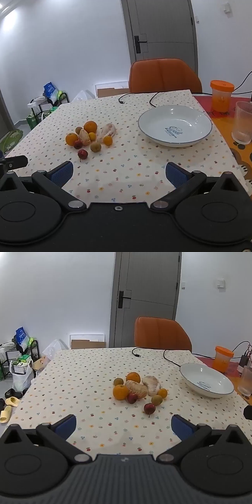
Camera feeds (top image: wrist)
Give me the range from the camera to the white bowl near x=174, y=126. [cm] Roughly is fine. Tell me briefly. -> Approximately 42 cm.
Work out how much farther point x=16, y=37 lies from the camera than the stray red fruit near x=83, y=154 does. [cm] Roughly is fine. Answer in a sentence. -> Point x=16, y=37 is 120 cm farther back.
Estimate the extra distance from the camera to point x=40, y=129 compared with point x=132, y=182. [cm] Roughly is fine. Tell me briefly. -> Estimated 26 cm.
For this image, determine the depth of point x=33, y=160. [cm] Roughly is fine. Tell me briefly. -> 36 cm, roughly.
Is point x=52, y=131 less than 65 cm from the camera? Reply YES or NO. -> YES
